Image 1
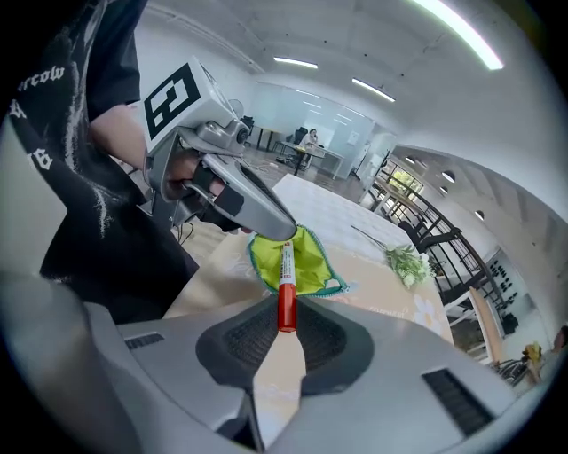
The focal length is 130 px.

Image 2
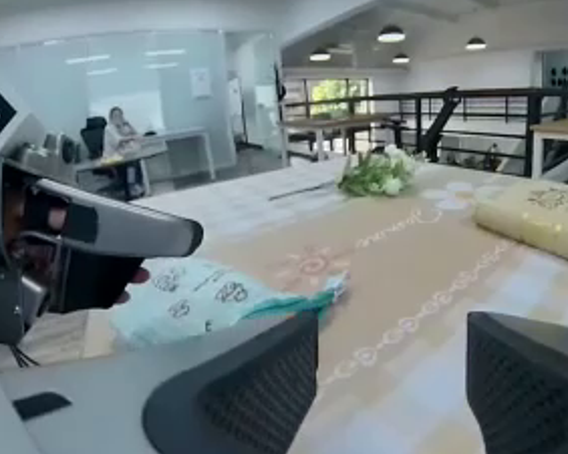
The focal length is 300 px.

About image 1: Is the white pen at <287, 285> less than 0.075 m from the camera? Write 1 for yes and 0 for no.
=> 0
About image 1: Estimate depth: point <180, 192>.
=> about 0.117 m
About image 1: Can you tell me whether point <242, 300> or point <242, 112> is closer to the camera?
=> point <242, 300>
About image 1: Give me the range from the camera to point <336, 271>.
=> about 0.294 m
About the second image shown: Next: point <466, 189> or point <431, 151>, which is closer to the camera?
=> point <466, 189>
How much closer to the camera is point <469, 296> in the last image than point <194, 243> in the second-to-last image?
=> 0.888 m
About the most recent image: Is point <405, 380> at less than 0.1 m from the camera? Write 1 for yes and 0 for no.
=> 0
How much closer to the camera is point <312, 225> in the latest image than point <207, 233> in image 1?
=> 0.772 m
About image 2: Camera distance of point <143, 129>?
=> about 4.783 m
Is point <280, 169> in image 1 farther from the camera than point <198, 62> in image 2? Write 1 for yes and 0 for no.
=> 0
